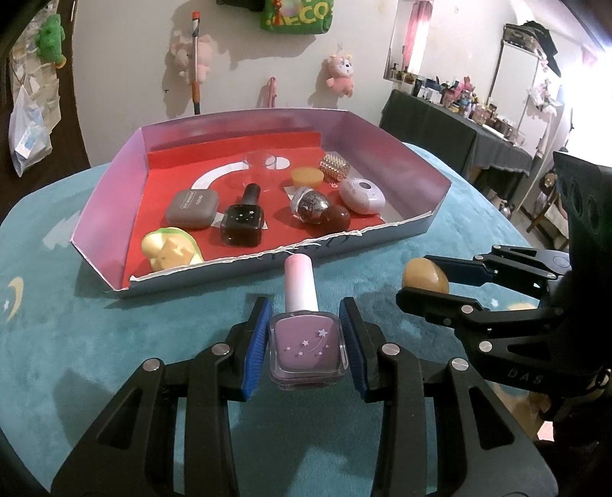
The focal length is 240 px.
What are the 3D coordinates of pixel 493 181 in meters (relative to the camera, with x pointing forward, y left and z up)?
(1.543, -1.684, 0.552)

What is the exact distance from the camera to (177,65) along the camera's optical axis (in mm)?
715

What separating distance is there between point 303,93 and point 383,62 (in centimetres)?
56.2

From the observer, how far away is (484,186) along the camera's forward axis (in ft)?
5.417

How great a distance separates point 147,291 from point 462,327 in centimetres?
20.3

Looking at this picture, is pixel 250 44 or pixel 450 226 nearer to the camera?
pixel 450 226

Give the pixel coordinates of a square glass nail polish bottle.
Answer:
[308,346]

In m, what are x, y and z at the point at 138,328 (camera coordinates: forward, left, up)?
(0.131, 0.119, -0.061)

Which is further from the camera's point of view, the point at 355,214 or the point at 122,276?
the point at 355,214

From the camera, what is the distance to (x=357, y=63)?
1.031 m

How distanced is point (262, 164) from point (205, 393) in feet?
0.945

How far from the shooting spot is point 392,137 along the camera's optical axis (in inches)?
10.24

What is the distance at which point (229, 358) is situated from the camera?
0.241ft

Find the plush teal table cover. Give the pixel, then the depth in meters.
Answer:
[115,344], 0.118 meters

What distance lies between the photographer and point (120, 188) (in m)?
0.175

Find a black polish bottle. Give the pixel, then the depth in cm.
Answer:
(243, 225), 18.4 cm

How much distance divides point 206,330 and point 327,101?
1.366m

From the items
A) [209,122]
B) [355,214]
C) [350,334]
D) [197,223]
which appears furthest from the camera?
[209,122]

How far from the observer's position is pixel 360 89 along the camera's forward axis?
1.163 metres

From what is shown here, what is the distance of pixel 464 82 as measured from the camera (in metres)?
1.230
